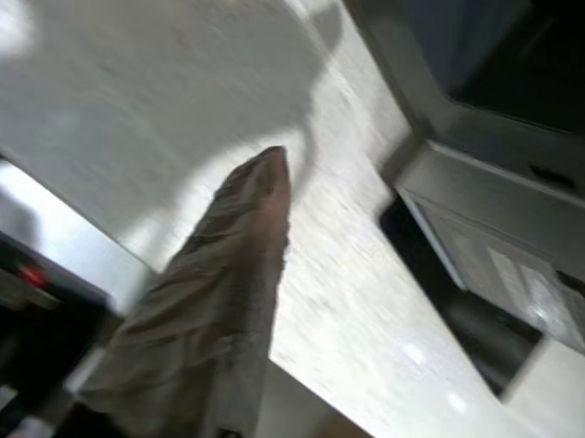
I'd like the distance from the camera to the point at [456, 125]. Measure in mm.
258mm
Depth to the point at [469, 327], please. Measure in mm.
411mm
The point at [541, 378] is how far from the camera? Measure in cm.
50.9cm
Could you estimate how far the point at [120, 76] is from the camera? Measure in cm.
23.4cm
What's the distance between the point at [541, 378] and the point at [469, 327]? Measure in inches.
6.3in
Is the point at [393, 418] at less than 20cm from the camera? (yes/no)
No
